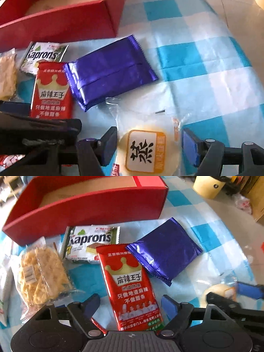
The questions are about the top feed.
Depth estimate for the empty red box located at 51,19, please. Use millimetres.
Looks like 213 mm.

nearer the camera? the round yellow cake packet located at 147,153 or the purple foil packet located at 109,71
The closer one is the round yellow cake packet.

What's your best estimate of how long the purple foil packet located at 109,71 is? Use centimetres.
I'd put the purple foil packet located at 109,71 at 10.1 cm.

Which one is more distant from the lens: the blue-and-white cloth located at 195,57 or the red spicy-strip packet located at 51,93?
The blue-and-white cloth is the more distant one.

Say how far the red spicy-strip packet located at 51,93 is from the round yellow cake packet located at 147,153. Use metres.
Roughly 0.147 m.

